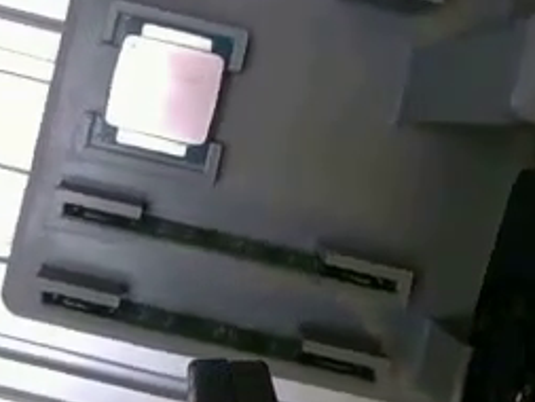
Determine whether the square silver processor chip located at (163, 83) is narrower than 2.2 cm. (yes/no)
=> no
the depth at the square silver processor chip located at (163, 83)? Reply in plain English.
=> Seen from the camera, the square silver processor chip located at (163, 83) lies at a depth of 0.334 m.
